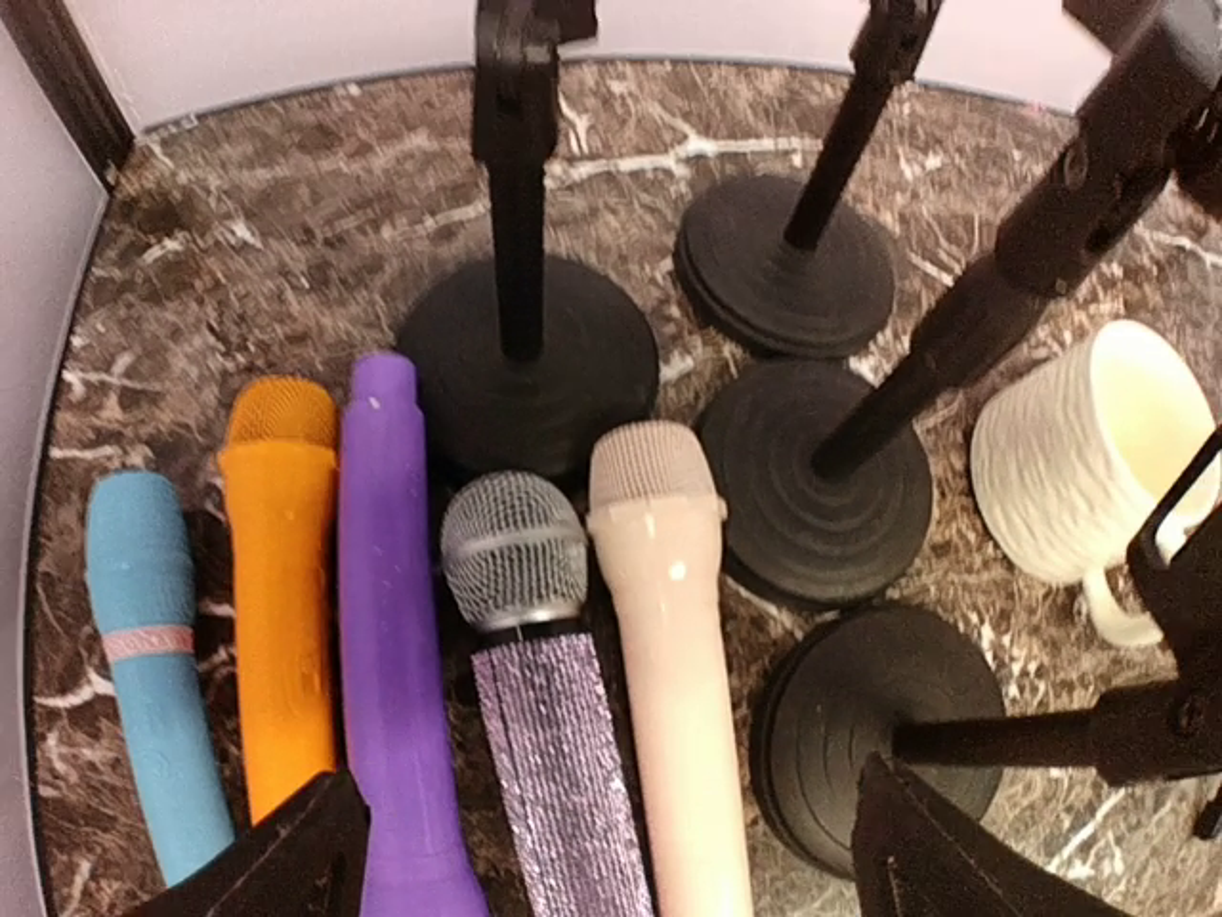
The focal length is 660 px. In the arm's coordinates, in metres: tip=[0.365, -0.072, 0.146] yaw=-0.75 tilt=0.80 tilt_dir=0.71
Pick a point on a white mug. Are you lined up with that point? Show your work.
White mug: pixel (1089, 440)
Going straight down, the gripper lands at: (574, 760)
Gap right in the image ≈ 0.189 m
Gap up in the image ≈ 0.093 m
Image right, in the arm's axes = (cos(yaw), sin(yaw)) = (cos(-0.75), sin(-0.75)) = (0.732, -0.682)
Image up, in the arm's axes = (-sin(yaw), cos(yaw)) = (0.682, 0.732)
Move = gap right × image right + gap up × image up = 0.189 × (0.732, -0.682) + 0.093 × (0.682, 0.732) = (0.202, -0.061) m
Goal = tip + move = (0.365, -0.072) + (0.202, -0.061) = (0.567, -0.133) m
Distance to move = √(0.202² + (-0.061)²) = 0.211 m
Lined up (within 0.02 m)? 0.211 ≥ 0.02, so no
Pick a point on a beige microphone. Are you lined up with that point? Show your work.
Beige microphone: pixel (655, 505)
Going straight down, the gripper lands at: (574, 760)
Gap right in the image ≈ 0.026 m
Gap up in the image ≈ 0.080 m
Image right, in the arm's axes = (cos(yaw), sin(yaw)) = (cos(-0.75), sin(-0.75)) = (0.732, -0.682)
Image up, in the arm's axes = (-sin(yaw), cos(yaw)) = (0.682, 0.732)
Move = gap right × image right + gap up × image up = 0.026 × (0.732, -0.682) + 0.080 × (0.682, 0.732) = (0.074, 0.041) m
Goal = tip + move = (0.365, -0.072) + (0.074, 0.041) = (0.439, -0.031) m
Distance to move = √(0.074² + 0.041²) = 0.085 m
Lined up (within 0.02 m)? 0.085 ≥ 0.02, so no
